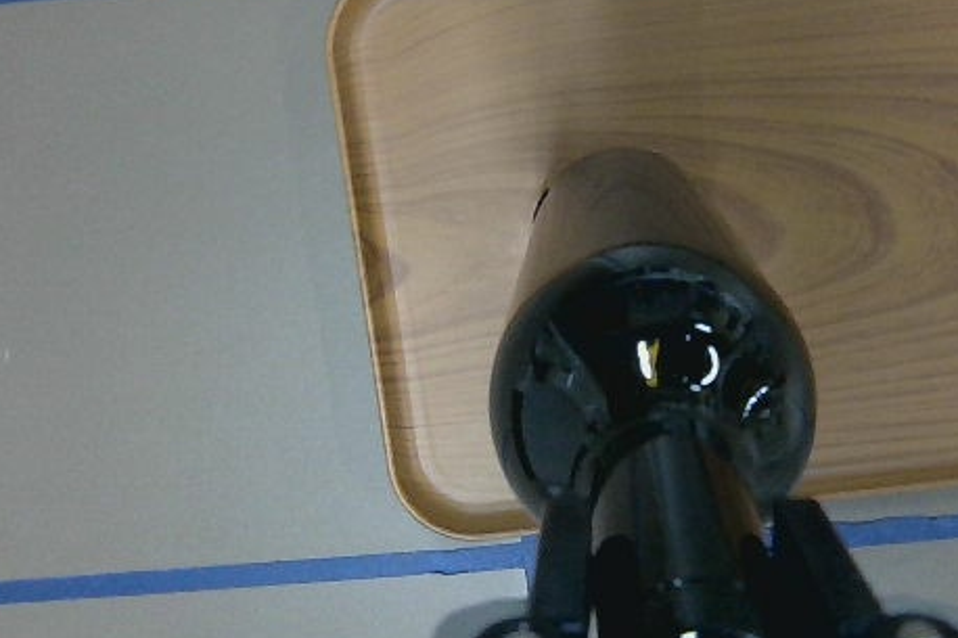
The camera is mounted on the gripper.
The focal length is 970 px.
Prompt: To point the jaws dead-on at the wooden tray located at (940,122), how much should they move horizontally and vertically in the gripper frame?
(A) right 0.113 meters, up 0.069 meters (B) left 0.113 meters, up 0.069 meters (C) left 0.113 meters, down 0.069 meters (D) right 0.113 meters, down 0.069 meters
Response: A

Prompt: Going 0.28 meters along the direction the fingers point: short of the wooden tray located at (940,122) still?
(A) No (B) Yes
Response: A

